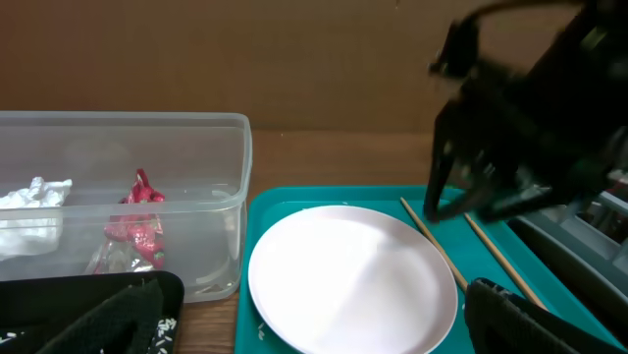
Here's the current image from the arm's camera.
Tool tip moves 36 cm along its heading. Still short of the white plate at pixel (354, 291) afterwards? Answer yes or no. no
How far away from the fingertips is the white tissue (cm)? 23.1
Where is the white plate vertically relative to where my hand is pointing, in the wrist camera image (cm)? down by 14.8
